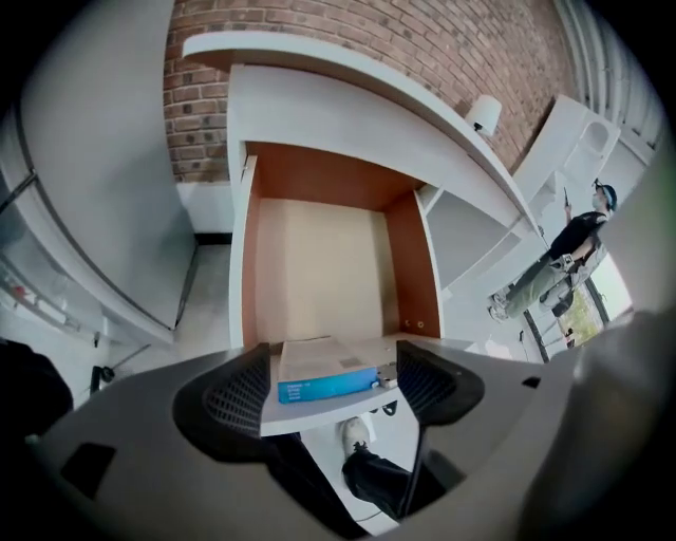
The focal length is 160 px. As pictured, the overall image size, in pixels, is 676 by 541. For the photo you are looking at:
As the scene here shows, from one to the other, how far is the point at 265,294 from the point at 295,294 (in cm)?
4.8

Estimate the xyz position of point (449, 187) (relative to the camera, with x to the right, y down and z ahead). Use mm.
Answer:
(203, -145, 231)

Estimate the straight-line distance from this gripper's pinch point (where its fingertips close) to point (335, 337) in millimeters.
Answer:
164

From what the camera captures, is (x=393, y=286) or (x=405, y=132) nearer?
(x=405, y=132)

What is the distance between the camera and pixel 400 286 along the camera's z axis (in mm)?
314

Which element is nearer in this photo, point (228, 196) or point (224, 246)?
point (228, 196)

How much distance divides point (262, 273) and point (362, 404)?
224mm

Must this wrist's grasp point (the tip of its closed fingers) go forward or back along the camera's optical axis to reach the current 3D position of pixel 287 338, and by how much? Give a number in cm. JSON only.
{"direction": "forward", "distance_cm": 12.8}

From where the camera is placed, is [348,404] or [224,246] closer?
[348,404]

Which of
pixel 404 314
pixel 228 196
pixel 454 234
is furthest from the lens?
pixel 228 196

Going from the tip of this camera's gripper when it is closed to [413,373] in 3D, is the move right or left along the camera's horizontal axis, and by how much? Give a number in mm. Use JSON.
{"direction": "right", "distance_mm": 30}

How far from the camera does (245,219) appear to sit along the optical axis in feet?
0.507

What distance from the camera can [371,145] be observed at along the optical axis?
15.8 centimetres

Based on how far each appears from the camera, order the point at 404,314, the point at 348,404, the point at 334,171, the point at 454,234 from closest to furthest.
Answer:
the point at 348,404 → the point at 334,171 → the point at 404,314 → the point at 454,234

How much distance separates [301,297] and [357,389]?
0.172 m

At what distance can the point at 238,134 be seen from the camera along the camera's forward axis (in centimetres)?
11.9

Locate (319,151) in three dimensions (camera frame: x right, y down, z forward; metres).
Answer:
(-0.022, -0.152, 0.179)

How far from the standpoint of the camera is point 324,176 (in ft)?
0.761

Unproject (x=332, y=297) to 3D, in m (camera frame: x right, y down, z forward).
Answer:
(-0.007, 0.052, 0.277)

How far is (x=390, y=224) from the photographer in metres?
0.344

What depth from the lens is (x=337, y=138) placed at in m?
0.147

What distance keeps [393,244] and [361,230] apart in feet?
0.254

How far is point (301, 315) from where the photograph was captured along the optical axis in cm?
25.3

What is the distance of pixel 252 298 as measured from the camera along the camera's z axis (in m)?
0.206

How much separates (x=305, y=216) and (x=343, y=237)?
0.084m

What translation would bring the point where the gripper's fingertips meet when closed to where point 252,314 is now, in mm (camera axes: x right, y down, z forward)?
(-124, 11, 92)

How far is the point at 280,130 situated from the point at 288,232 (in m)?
0.168
